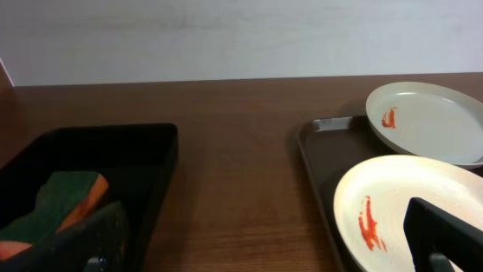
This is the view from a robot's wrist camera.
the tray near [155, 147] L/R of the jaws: left
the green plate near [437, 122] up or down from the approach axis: down
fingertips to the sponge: 28.3 cm
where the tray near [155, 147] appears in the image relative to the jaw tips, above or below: above
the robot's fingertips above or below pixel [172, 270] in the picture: above
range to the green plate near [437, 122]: 42.7 cm
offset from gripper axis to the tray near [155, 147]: left: 15.6 cm, down: 13.6 cm
